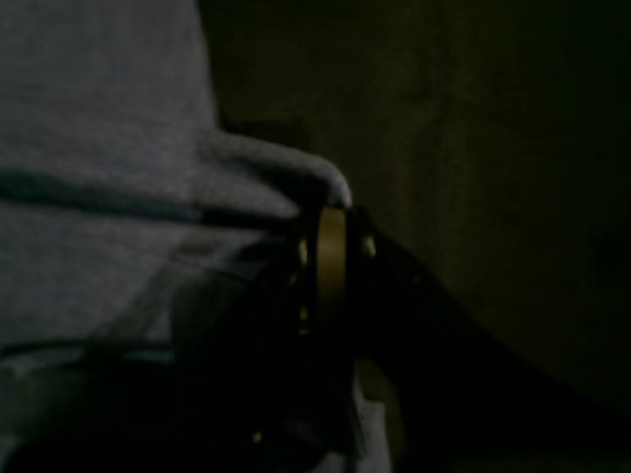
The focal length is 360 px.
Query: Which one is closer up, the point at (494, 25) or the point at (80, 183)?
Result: the point at (80, 183)
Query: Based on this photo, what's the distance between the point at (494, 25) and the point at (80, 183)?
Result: roughly 0.213 m
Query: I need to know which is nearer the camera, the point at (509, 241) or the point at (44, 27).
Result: the point at (44, 27)
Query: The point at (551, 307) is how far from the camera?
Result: roughly 0.180 m
